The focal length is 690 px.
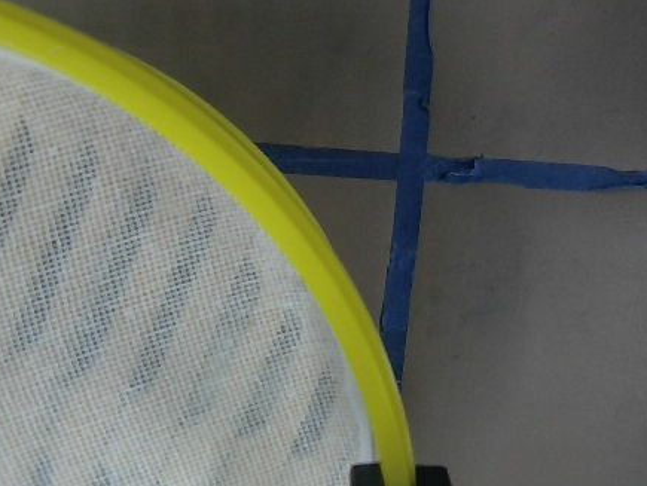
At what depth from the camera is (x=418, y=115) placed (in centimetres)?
24.4

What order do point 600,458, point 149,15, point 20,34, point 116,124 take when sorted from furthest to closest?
point 600,458
point 149,15
point 116,124
point 20,34

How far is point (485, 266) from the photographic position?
0.256m

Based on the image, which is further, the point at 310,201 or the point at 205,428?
the point at 310,201

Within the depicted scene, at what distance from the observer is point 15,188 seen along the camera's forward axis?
0.500 ft

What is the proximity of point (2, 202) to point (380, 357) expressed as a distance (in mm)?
89

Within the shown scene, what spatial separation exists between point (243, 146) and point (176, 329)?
0.055 m

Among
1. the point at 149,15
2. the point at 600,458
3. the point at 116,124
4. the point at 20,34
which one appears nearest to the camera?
the point at 20,34

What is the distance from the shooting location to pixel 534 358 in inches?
10.41

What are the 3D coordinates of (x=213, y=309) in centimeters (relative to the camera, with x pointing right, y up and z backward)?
(-2.5, -1.5, -15.8)

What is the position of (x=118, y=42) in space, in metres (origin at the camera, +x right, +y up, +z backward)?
(-0.068, 0.066, -0.233)

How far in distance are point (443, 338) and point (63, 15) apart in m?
0.174

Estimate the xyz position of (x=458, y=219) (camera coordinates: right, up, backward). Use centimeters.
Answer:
(5.0, 0.9, -25.2)

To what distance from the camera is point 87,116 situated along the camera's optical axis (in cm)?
14.6

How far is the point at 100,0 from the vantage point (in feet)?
0.756

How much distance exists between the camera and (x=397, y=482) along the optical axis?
0.454 ft

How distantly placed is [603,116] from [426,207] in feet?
0.236

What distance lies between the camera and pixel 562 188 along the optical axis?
252 millimetres

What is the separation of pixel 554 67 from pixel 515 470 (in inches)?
6.15

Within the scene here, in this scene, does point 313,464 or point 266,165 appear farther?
point 313,464

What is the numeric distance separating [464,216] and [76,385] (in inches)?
5.80

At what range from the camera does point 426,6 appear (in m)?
0.238

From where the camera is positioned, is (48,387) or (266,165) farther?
(48,387)
